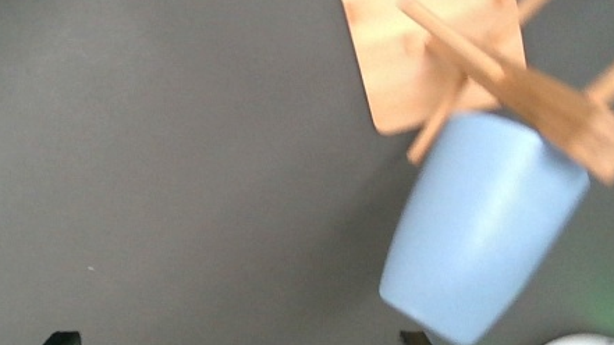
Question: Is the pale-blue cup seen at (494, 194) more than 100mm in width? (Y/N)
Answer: N

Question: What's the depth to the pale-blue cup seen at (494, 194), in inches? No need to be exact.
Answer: around 10in

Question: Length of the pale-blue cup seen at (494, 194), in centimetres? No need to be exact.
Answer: around 11cm

